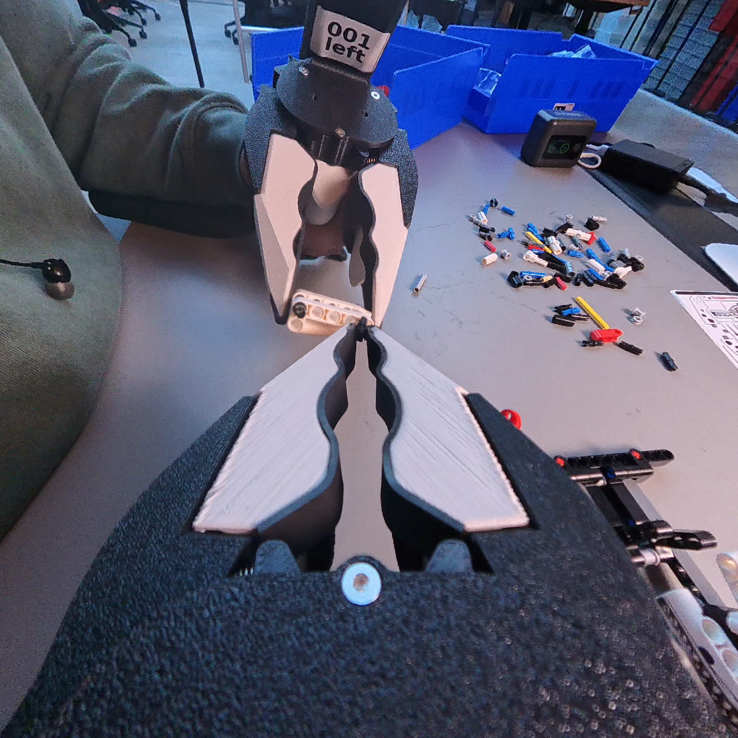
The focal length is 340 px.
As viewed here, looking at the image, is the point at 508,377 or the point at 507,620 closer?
the point at 507,620

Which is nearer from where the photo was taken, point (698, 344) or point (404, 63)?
point (698, 344)

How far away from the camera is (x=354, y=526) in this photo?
0.584ft

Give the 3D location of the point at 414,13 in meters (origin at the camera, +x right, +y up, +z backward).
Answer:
(0.282, 2.194, -2.083)

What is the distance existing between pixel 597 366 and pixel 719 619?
0.18 meters

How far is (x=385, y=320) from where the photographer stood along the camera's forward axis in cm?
27.4

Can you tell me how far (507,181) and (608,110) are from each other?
333mm

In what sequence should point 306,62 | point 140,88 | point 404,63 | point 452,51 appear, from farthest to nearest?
1. point 404,63
2. point 452,51
3. point 140,88
4. point 306,62

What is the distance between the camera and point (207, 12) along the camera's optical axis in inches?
159.70

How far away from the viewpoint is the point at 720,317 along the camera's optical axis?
0.31 m

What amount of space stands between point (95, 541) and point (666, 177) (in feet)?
2.34

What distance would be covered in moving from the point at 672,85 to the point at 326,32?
5845mm

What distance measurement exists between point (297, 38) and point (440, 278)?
435 mm

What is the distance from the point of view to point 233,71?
2.95m

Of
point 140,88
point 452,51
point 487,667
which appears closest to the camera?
point 487,667

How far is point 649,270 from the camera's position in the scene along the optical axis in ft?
1.16

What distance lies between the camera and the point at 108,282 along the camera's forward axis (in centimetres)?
24.7

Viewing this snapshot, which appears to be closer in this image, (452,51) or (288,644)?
(288,644)

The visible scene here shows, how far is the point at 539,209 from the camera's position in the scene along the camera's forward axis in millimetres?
416

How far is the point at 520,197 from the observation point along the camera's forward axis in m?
0.43

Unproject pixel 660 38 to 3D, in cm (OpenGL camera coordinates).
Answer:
(333.0, 378.2, -389.5)

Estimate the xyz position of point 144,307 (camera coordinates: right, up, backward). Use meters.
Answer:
(-0.171, 0.047, -0.258)

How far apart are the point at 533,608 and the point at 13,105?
348 mm
